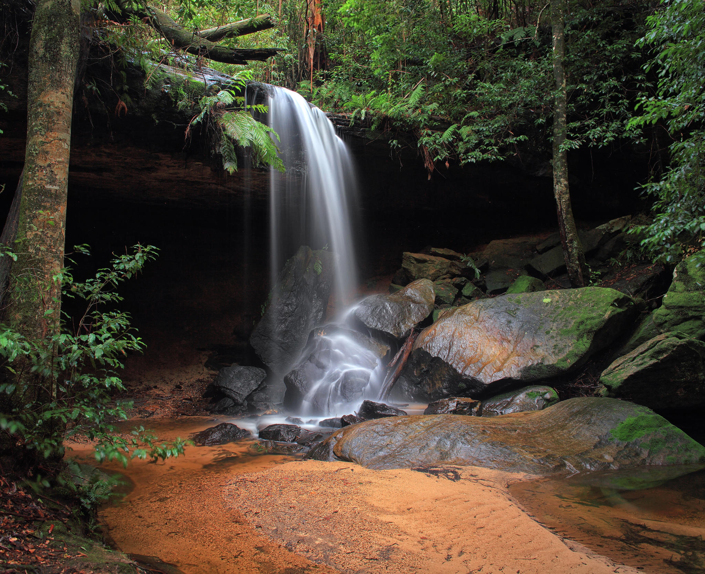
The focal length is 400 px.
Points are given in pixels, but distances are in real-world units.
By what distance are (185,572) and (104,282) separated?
2.17 m

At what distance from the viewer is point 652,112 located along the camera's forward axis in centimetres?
589

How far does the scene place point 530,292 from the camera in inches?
339

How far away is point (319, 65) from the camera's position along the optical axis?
13797 mm

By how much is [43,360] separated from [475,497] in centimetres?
354

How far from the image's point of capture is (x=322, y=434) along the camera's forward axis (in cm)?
608

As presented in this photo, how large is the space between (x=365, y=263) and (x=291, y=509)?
10440 millimetres

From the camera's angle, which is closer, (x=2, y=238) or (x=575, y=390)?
(x=2, y=238)

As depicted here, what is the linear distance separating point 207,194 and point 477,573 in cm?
953

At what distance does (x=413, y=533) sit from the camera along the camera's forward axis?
9.87 ft

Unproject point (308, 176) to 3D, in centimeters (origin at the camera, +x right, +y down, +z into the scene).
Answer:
(-107, -272, 988)

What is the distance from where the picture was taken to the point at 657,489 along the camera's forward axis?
12.8ft

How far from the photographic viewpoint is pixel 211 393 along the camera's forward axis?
865cm

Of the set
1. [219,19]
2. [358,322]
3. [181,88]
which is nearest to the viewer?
[181,88]

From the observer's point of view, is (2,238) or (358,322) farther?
(358,322)

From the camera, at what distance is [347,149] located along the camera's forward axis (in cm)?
1020

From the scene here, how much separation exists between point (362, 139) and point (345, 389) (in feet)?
20.1

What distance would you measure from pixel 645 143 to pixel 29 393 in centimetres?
1200

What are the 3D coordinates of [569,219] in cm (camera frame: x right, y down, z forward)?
(467, -145, 862)

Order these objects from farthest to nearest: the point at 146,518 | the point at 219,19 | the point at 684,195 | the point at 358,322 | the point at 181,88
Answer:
the point at 219,19 > the point at 358,322 > the point at 181,88 > the point at 684,195 > the point at 146,518

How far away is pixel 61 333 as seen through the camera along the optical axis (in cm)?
312

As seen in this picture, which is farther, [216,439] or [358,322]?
[358,322]

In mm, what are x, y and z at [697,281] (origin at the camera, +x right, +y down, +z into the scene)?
(5437, -81, 6320)
